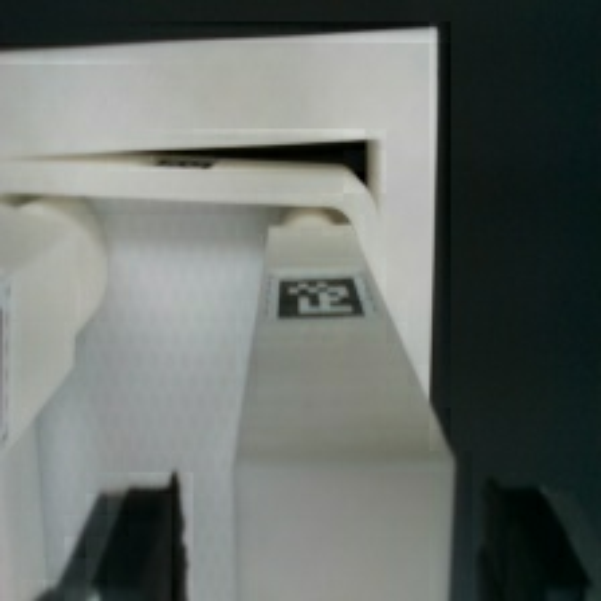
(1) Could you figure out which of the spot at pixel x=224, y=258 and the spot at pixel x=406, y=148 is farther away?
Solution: spot at pixel x=224, y=258
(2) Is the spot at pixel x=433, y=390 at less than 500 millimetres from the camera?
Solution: Yep
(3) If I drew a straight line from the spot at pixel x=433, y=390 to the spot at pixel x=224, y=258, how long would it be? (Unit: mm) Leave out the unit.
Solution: 103
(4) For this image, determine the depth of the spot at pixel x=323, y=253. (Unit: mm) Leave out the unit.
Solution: 119
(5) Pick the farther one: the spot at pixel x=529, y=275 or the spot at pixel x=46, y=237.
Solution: spot at pixel x=529, y=275
